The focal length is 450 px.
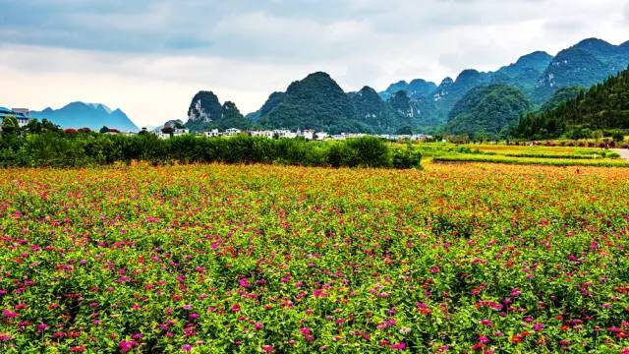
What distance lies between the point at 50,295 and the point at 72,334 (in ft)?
4.36

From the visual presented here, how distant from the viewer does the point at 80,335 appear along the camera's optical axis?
187 inches

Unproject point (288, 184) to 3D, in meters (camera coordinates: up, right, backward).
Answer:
(-0.27, -0.94, -16.09)

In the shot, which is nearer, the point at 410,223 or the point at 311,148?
the point at 410,223

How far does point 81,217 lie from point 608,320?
31.7 feet

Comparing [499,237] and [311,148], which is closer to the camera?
[499,237]

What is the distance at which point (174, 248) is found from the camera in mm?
7480

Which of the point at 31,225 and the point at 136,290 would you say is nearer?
the point at 136,290

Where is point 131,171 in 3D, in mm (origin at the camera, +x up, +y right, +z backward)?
(233, -7905, -19281)

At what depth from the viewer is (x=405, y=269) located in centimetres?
638

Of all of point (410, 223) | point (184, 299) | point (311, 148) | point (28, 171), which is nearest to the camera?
point (184, 299)

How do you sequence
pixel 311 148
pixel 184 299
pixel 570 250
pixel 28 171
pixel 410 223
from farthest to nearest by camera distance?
pixel 311 148, pixel 28 171, pixel 410 223, pixel 570 250, pixel 184 299

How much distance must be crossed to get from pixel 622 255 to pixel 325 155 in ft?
64.0

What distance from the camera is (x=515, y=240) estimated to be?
8602mm

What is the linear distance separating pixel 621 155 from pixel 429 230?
144 feet

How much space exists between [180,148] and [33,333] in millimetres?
21654

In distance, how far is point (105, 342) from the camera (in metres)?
4.57

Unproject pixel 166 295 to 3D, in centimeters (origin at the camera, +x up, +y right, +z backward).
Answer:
(-145, -181, -546)

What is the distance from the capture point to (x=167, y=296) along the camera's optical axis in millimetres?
5477

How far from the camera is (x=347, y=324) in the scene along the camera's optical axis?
484cm

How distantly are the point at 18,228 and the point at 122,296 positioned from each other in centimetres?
441

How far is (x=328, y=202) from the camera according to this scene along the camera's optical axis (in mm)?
12164

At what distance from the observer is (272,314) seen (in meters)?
5.00
